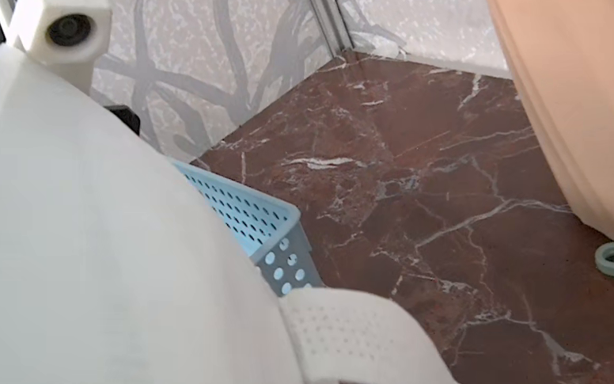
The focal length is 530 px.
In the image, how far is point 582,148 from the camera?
1.026 ft

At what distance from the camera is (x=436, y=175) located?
49.6 cm

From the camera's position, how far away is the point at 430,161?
516 mm

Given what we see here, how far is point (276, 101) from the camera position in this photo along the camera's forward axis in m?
0.791

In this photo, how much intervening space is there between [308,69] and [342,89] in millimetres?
178

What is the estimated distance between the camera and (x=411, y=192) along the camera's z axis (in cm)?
49.3

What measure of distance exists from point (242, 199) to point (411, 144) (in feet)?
0.629

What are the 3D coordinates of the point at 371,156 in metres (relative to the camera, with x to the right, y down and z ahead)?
(0.066, -0.034, 0.568)

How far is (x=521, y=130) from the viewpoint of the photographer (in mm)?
492

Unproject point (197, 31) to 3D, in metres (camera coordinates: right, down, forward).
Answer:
(-0.164, -0.219, 0.783)

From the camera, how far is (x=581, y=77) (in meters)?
0.278

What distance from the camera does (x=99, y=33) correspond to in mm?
232

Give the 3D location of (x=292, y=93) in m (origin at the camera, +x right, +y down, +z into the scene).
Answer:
(-0.024, -0.135, 0.792)

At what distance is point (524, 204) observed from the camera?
16.59 inches
